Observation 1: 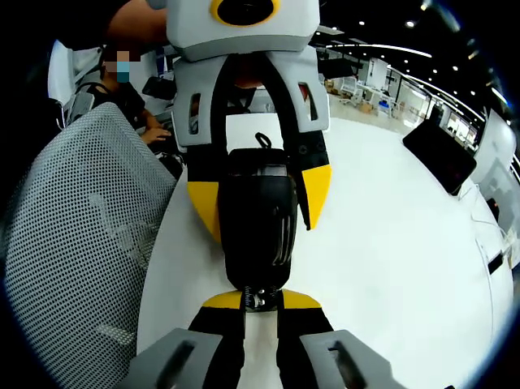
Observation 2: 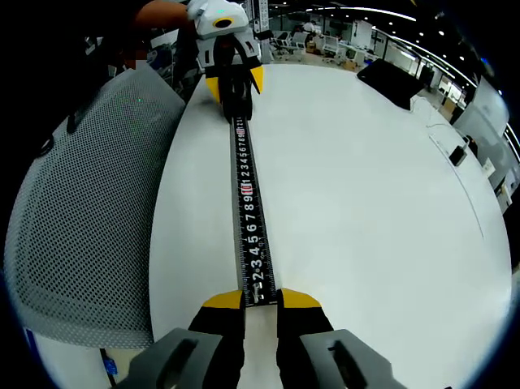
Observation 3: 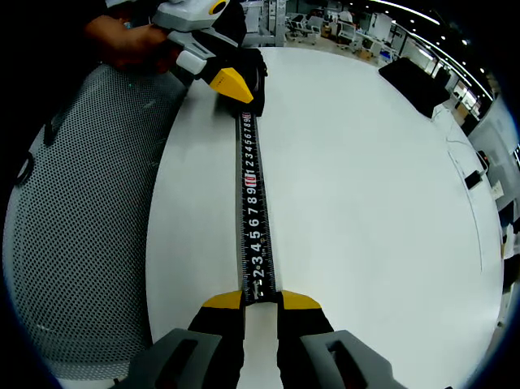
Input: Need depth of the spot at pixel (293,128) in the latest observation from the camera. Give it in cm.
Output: 19.0 cm
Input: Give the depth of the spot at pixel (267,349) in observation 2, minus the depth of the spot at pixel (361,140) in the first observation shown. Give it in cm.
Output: -22.5 cm
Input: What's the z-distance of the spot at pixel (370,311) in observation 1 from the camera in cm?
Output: 10.4 cm
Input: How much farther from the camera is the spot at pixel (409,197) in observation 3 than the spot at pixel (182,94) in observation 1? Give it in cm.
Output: 7.2 cm
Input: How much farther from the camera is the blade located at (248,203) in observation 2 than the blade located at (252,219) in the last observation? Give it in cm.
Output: 3.0 cm
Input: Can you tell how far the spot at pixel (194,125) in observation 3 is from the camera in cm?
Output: 19.4 cm
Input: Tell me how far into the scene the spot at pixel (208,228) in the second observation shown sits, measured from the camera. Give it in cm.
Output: 15.2 cm
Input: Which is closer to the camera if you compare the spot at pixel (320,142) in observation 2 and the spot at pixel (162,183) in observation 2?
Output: the spot at pixel (162,183) in observation 2
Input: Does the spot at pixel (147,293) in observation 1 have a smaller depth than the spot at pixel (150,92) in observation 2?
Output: yep
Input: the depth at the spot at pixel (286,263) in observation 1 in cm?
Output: 10.4 cm
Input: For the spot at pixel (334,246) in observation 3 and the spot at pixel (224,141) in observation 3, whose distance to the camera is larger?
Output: the spot at pixel (224,141) in observation 3
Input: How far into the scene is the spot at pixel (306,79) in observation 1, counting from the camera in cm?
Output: 8.2 cm
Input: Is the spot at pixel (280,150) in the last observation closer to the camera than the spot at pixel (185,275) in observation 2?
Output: nope
